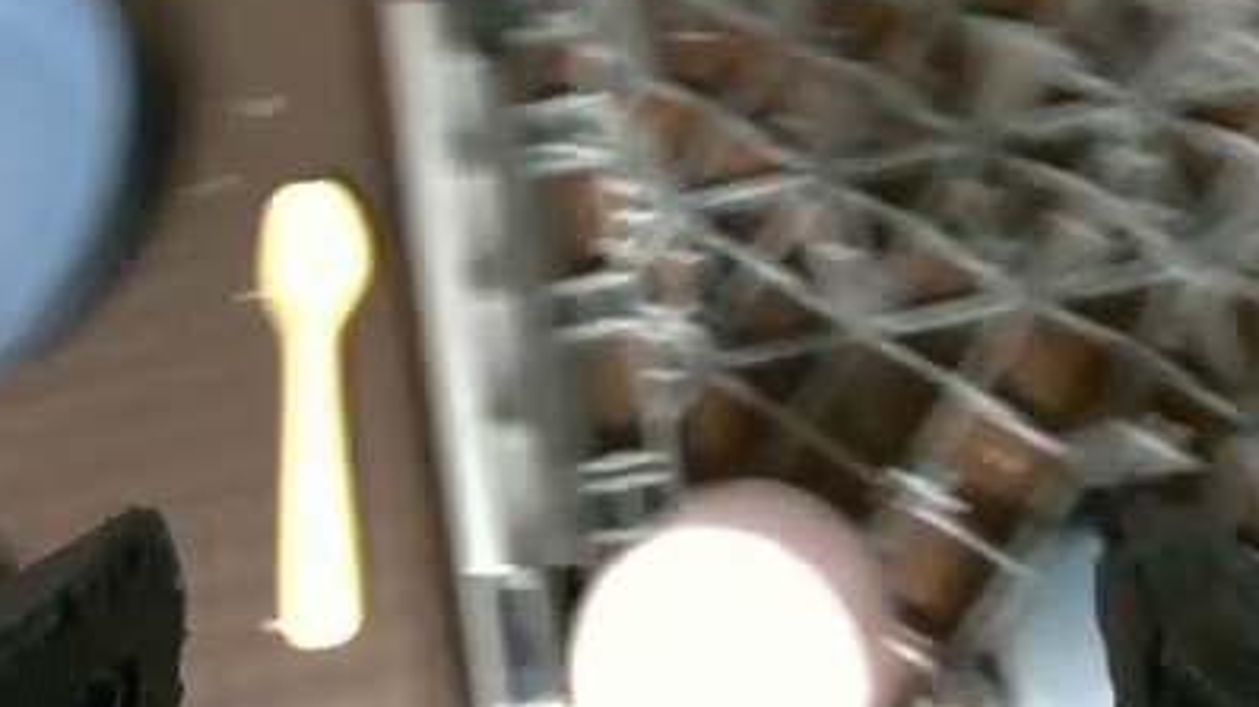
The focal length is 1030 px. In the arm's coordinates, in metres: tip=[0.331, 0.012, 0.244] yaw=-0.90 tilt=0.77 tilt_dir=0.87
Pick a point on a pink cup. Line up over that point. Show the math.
Pink cup: pixel (721, 635)
Where the gripper would land: (731, 574)
Error right in the picture ≈ -0.003 m
Error up in the picture ≈ -0.012 m
Picture right, in the arm's axes = (cos(yaw), sin(yaw)) = (cos(-0.90), sin(-0.90)) = (0.622, -0.783)
Picture up, in the arm's axes = (-sin(yaw), cos(yaw)) = (0.783, 0.622)
Move = error right × picture right + error up × picture up = -0.003 × (0.622, -0.783) + (-0.012) × (0.783, 0.622) = (-0.011, -0.005) m
Goal = tip + move = (0.331, 0.012) + (-0.011, -0.005) = (0.320, 0.007) m
Length of the move = √((-0.011)² + (-0.005)²) = 0.012 m
Already lined up (within 0.02 m)? 0.012 < 0.02, so yes
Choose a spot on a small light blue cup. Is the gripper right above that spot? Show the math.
Small light blue cup: pixel (1057, 651)
Where the gripper would land: (731, 574)
Error right in the picture ≈ 0.082 m
Error up in the picture ≈ -0.022 m
Picture right, in the arm's axes = (cos(yaw), sin(yaw)) = (cos(-0.90), sin(-0.90)) = (0.622, -0.783)
Picture up, in the arm's axes = (-sin(yaw), cos(yaw)) = (0.783, 0.622)
Move = error right × picture right + error up × picture up = 0.082 × (0.622, -0.783) + (-0.022) × (0.783, 0.622) = (0.034, -0.078) m
Goal = tip + move = (0.331, 0.012) + (0.034, -0.078) = (0.365, -0.066) m
Length of the move = √(0.034² + (-0.078)²) = 0.085 m
Lined up (within 0.02 m)? 0.085 ≥ 0.02, so no
